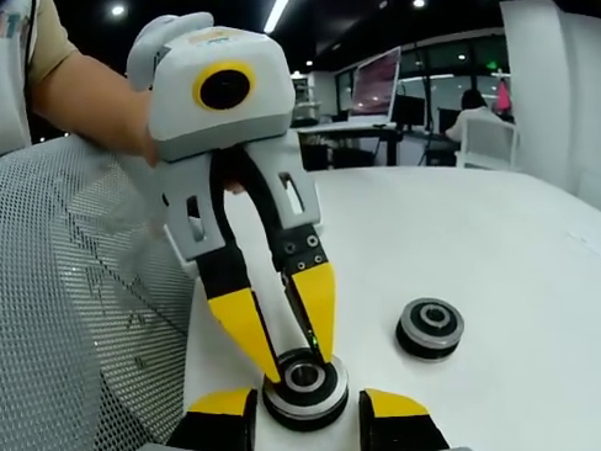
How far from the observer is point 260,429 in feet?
0.320

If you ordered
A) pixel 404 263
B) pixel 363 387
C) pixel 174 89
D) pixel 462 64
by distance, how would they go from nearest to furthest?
pixel 174 89 < pixel 363 387 < pixel 404 263 < pixel 462 64

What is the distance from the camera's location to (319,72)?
4455mm

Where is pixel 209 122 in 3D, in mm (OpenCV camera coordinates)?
(-40, -46, 104)

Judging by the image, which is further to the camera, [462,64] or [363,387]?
[462,64]

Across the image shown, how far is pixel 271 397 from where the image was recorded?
10.1 centimetres

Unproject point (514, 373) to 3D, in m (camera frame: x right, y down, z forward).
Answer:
(0.135, 0.087, 0.102)

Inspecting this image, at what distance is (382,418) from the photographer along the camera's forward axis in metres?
0.067

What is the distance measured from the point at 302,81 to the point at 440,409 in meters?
5.284

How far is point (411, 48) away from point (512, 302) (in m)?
4.296

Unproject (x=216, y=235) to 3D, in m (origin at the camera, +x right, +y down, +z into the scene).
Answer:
(-0.040, 0.004, 0.118)

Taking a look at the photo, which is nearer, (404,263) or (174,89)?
(174,89)

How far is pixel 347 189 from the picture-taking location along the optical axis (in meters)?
0.461

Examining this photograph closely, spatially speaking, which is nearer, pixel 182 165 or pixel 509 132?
pixel 182 165

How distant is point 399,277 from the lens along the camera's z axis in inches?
8.21

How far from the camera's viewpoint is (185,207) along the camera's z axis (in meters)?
0.119

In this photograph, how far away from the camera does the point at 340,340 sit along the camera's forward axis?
0.151 metres

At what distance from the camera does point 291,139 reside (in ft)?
0.452

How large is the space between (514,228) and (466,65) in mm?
3622

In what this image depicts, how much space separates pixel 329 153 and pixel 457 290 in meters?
3.005

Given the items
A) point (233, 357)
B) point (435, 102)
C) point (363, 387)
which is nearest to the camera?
point (363, 387)

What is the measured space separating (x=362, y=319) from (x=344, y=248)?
0.103 m
